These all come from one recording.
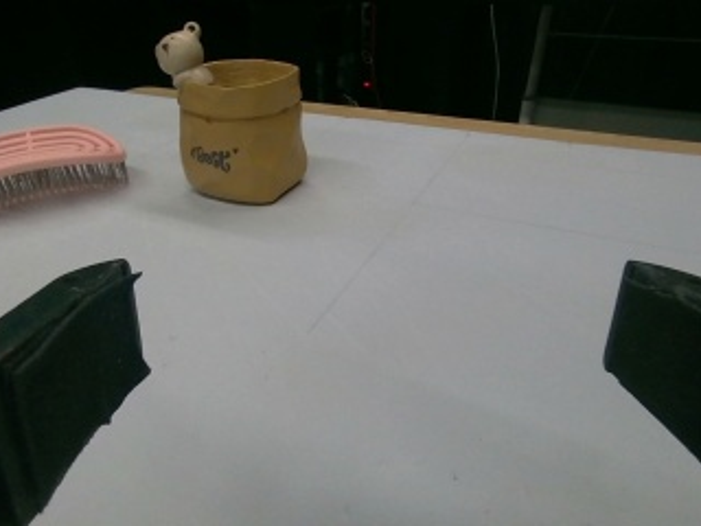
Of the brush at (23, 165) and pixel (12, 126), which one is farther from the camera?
pixel (12, 126)
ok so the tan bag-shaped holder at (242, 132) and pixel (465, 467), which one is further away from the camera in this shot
the tan bag-shaped holder at (242, 132)
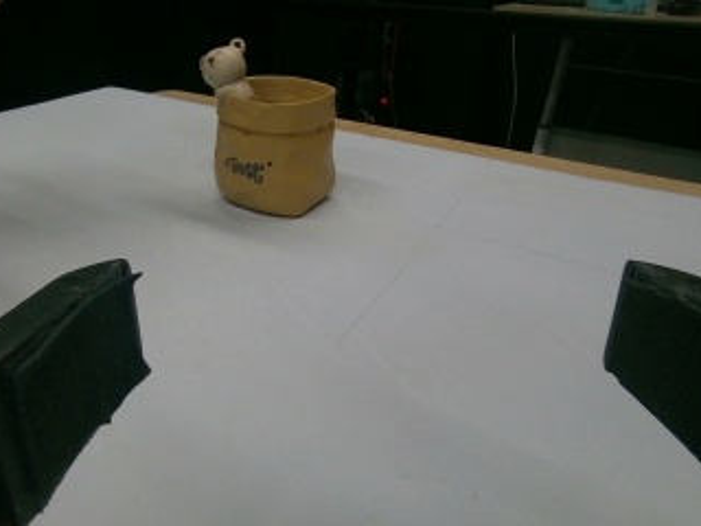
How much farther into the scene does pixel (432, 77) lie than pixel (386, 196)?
~147 centimeters
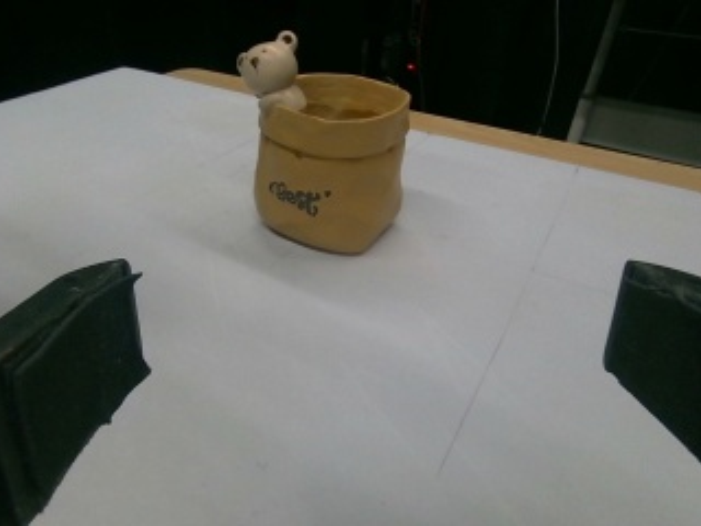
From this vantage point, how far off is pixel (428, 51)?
~191 centimeters
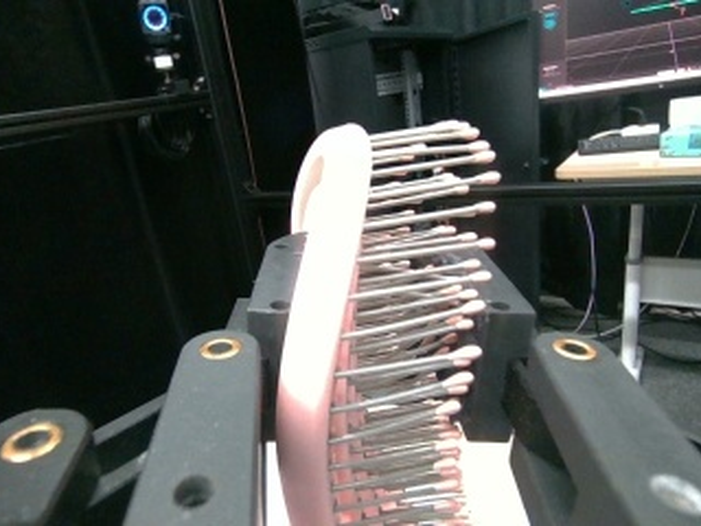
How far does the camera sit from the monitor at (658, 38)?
~122 centimeters
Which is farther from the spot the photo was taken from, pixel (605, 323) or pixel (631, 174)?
pixel (605, 323)
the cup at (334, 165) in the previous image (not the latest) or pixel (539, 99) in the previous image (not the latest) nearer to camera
the cup at (334, 165) in the previous image (not the latest)
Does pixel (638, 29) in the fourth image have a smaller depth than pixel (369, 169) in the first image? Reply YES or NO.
NO
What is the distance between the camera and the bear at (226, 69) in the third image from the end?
~29 centimeters
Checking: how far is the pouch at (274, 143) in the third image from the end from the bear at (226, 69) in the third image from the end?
~5 centimeters
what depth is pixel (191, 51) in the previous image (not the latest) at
~144 centimeters
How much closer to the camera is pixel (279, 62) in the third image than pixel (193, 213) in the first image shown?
8 centimeters
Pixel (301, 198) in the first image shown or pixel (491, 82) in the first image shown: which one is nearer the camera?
pixel (301, 198) in the first image shown
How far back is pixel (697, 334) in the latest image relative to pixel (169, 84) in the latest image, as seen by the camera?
~47 centimeters
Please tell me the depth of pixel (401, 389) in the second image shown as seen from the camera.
~20 centimeters
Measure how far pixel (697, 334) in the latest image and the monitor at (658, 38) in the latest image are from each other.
~105 centimeters
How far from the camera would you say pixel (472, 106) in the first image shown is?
~171 centimeters
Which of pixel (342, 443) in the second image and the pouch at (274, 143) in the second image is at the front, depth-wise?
pixel (342, 443) in the second image
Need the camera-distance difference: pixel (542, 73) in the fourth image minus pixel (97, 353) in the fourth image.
~18 centimeters
